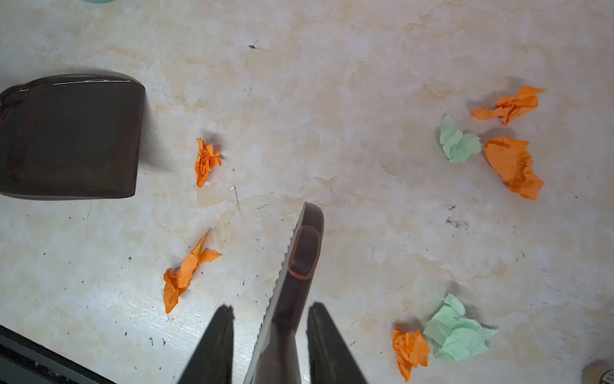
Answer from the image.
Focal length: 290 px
Q1. Estimate depth: the point at x=60, y=84. In millimetres, please. Say it as you would aloud.
A1. three hundred nineteen millimetres

Q2. Is the point at x=451, y=327 in excess of 760 millimetres from the lens?
A2. no

Q3. What distance separates the point at x=219, y=100 from the camera, in millimetres? Say it as you would aloud.
A3. three hundred fifty-six millimetres

Q4. The point at x=60, y=84 is how far from the point at x=502, y=252, in millimetres? Say it as you would aloud.
A4. five hundred seventy-one millimetres

